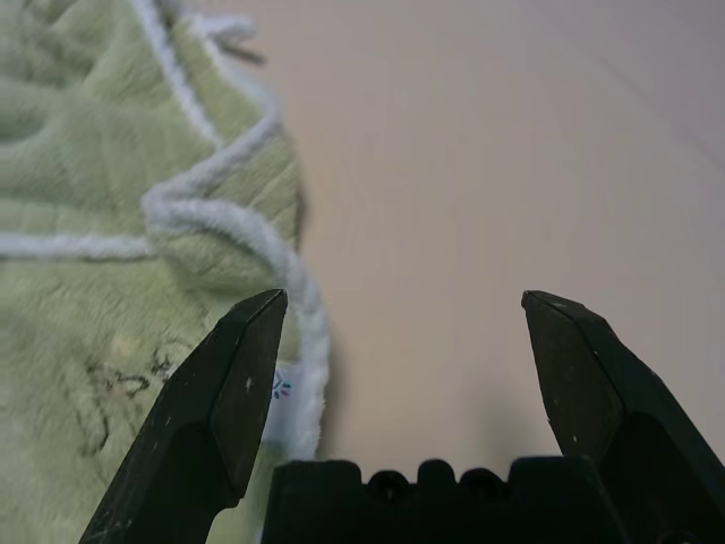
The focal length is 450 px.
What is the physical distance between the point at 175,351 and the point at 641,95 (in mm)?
411

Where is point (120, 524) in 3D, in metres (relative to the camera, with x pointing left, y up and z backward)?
(0.032, -0.034, -0.059)

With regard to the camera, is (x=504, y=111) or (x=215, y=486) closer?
(x=215, y=486)

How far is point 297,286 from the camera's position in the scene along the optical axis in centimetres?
14.8

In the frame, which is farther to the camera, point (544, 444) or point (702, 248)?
point (702, 248)

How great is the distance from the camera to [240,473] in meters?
0.087

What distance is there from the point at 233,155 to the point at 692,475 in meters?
0.175

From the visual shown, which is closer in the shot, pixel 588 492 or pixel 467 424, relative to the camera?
pixel 588 492

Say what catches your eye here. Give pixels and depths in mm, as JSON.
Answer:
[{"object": "towel", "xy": [102, 205], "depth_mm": 185}]

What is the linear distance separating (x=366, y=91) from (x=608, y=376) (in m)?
0.236

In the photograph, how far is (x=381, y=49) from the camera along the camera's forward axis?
30.3 cm

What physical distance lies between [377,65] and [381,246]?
5.82 inches

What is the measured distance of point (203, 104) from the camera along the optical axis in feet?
0.712

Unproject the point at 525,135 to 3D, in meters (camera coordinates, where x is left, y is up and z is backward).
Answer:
(-0.111, 0.090, -0.294)

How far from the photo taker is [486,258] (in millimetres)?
226

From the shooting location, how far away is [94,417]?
0.147 meters

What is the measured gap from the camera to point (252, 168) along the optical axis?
0.188m

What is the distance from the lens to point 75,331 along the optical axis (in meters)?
0.160
